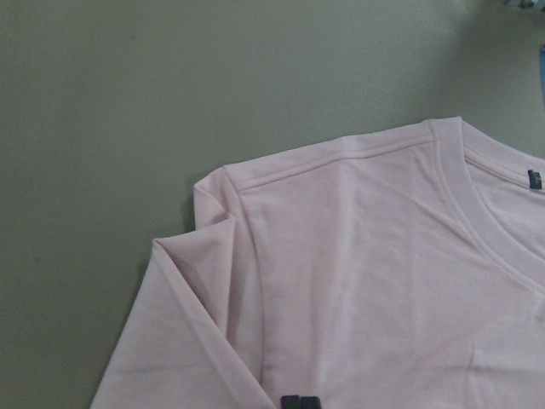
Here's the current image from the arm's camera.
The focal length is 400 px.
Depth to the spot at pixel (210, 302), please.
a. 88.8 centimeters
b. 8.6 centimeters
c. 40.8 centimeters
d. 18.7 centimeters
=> d.
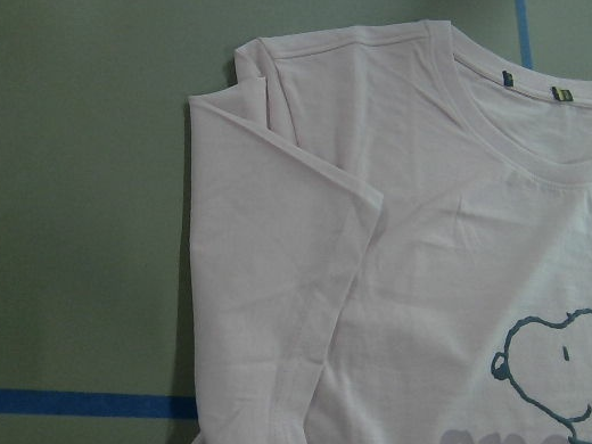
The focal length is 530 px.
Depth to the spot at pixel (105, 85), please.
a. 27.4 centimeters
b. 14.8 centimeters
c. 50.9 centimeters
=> a.
